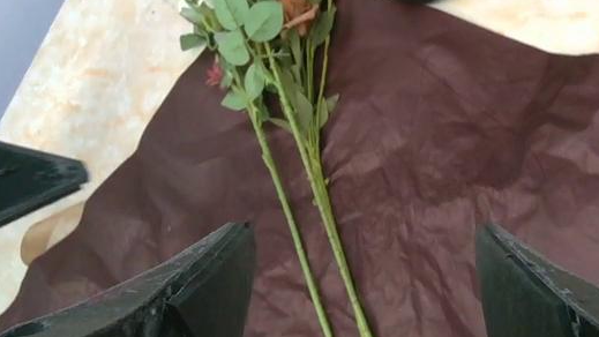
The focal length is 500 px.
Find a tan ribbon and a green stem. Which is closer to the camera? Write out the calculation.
Tan ribbon: at (45, 233), depth ≈ 53.7 cm
Green stem: at (253, 110), depth ≈ 46.2 cm
Depths: 46.2 < 53.7
Closer to the camera: green stem
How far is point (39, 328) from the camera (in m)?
0.072
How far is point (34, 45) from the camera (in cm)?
73.4
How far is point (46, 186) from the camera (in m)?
0.289
